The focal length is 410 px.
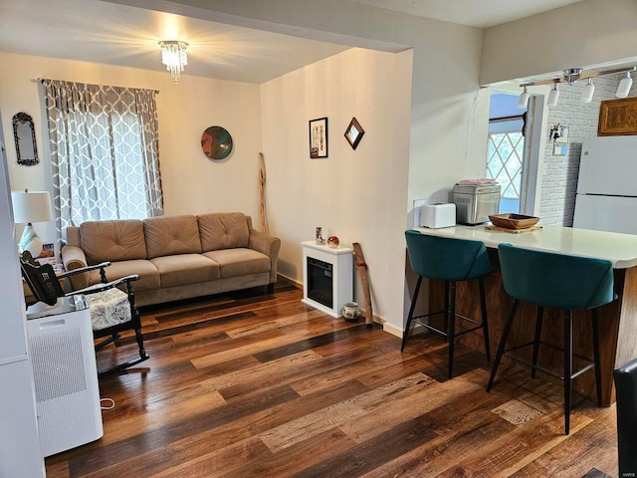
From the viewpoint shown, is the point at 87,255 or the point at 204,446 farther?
the point at 87,255

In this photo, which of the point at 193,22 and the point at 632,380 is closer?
the point at 632,380

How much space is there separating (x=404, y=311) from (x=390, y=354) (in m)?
0.40

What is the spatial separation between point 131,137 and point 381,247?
2867 millimetres

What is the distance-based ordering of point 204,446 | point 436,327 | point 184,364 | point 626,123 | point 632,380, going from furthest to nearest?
point 626,123 → point 436,327 → point 184,364 → point 204,446 → point 632,380

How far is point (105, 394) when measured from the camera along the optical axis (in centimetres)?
249

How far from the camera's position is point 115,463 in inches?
75.2

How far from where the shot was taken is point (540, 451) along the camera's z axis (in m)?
1.97

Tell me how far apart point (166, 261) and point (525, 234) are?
316cm

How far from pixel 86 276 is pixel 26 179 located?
130 centimetres

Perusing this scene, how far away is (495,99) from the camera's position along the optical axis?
5.75m

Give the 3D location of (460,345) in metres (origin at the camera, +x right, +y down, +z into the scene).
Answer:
(1.08, 0.81, 3.16)

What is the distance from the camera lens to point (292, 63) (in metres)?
4.05

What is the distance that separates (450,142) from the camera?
3232mm

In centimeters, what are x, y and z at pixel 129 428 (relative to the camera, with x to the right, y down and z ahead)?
(-98, 99, 216)

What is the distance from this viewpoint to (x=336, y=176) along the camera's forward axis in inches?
154

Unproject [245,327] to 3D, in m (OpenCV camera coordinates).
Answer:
(-0.62, 0.75, 3.50)

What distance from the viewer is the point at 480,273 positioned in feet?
8.63

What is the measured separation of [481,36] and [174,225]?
132 inches

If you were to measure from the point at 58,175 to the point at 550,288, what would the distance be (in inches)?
166

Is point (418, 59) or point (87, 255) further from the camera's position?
point (87, 255)

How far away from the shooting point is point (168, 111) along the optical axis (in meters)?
4.57

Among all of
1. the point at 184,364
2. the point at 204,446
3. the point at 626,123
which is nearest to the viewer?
the point at 204,446
